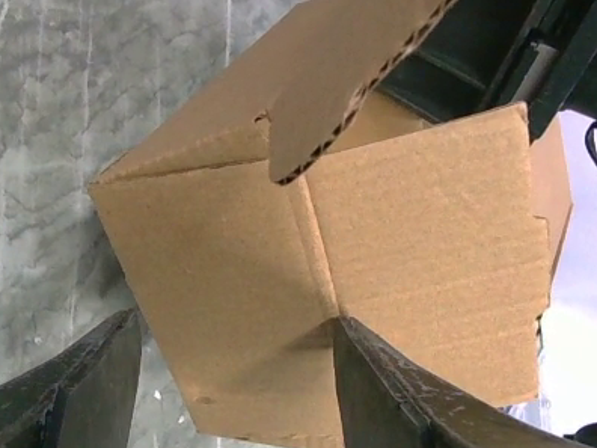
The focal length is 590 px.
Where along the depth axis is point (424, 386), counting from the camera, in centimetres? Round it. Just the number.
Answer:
10
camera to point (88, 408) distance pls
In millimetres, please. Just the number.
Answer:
99
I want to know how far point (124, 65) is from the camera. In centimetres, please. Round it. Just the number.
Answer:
22
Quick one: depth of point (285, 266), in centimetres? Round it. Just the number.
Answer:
15
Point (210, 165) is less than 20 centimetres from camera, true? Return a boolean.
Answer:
true
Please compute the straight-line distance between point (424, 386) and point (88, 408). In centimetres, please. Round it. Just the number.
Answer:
6
